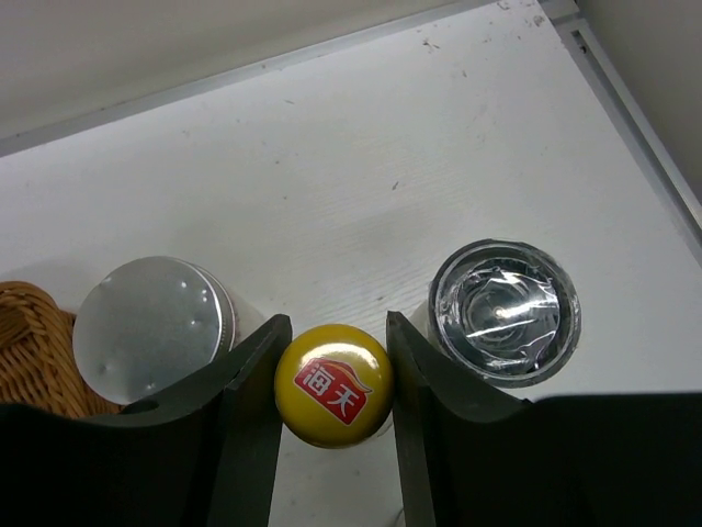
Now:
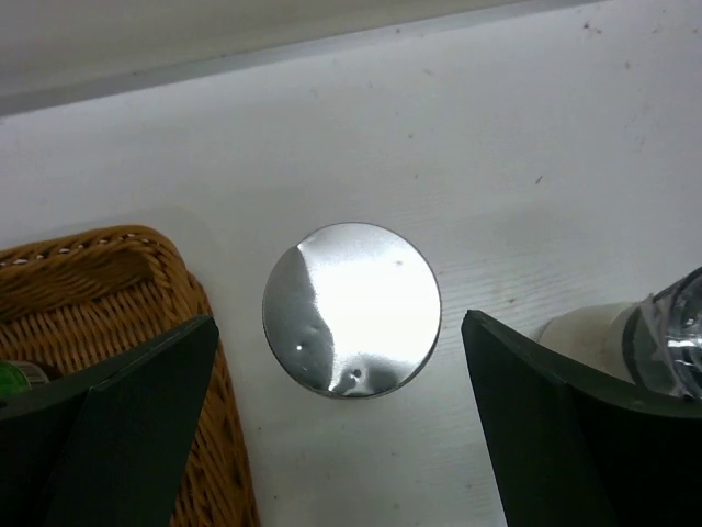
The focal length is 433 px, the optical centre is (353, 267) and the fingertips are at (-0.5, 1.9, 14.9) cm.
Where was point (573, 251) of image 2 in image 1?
[431, 246]
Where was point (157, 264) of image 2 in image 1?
[32, 314]
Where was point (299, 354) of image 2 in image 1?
[101, 376]
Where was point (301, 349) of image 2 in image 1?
[102, 372]
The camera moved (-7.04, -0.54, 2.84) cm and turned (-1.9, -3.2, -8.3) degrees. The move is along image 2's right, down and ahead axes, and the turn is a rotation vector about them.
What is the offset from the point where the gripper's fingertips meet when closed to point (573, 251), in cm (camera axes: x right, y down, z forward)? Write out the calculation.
Match in image 1: (431, 246)
Lens distortion: small
Corrected for the turn = (431, 246) rotated by (1.9, 3.2, 8.3) degrees = (460, 245)
Shift in x = 460 - 573 = -113 px
Pixels from centre = 460 - 353 = 107 px
Depth = (focal length * move right - pixels from centre * move ahead) / shift = (433 * (-7.04) - 107 * 2.84) / (-113) = (-3048.32 - 303.88) / (-113) = -3352.2 / (-113) = 29.7 cm
Right of the camera ~ 15.3 cm
Down from the camera ~ -1.1 cm
From the fingertips = (right, down, depth) - fingertips = (15.3, -1.1, 29.7) - (-0.5, 1.9, 14.9) = (15.8, -3.0, 14.8) cm
Between the fingers? no
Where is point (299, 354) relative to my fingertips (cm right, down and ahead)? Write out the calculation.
Match in image 1: (101, 376)
Lens distortion: small
Corrected for the turn = (101, 376) rotated by (1.9, 3.2, 8.3) degrees = (122, 324)
Shift in x = 122 - 299 = -177 px
Pixels from centre = 122 - 353 = -231 px
Depth = (focal length * move right - pixels from centre * move ahead) / shift = (433 * (-7.04) - (-231) * 2.84) / (-177) = (-3048.32 - (-656.04)) / (-177) = -2392.28 / (-177) = 13.5 cm
Right of the camera = (x - centre x) * depth / focal length = (299 - 353) * 13.5 / 433 = -1.7 cm
Down from the camera = (y - centre y) * depth / focal length = (354 - 267) * 13.5 / 433 = 2.7 cm
From the fingertips = (right, down, depth) - fingertips = (-1.7, 2.7, 13.5) - (-0.5, 1.9, 14.9) = (-1.2, 0.8, -1.4) cm
Between the fingers? yes
